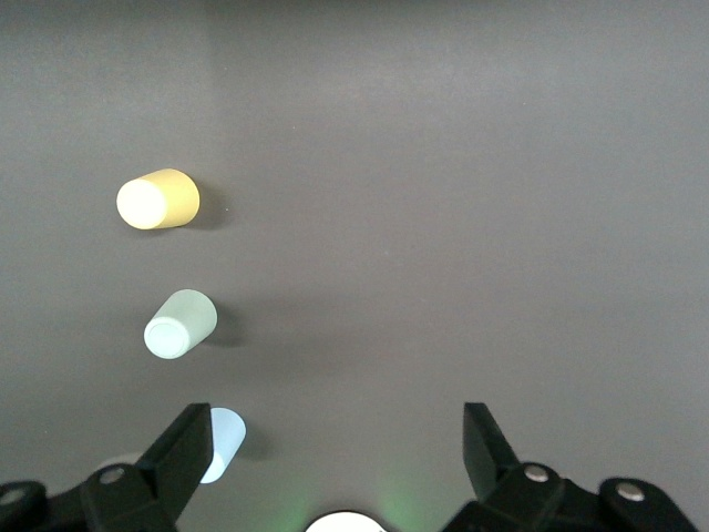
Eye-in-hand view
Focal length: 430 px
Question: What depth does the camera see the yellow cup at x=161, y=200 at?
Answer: In this image, the depth of the yellow cup at x=161, y=200 is roughly 48.8 centimetres.

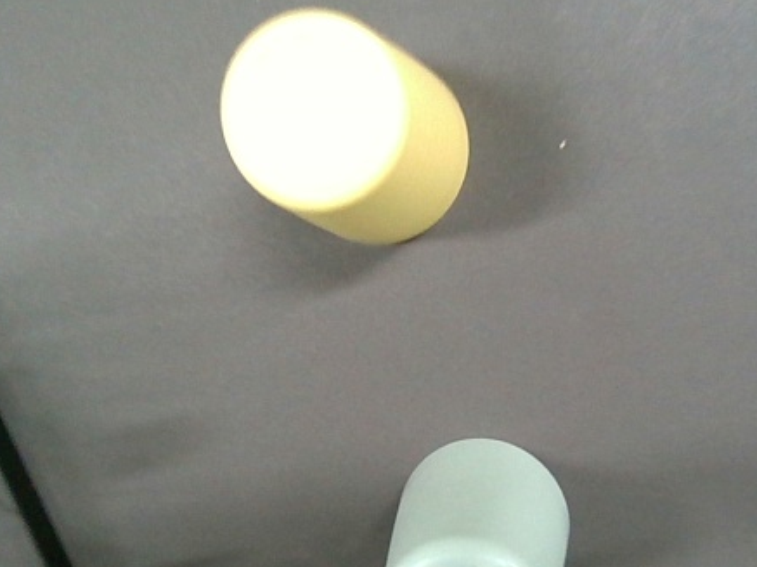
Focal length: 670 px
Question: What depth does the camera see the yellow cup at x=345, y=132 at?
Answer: In this image, the depth of the yellow cup at x=345, y=132 is roughly 19.2 centimetres.

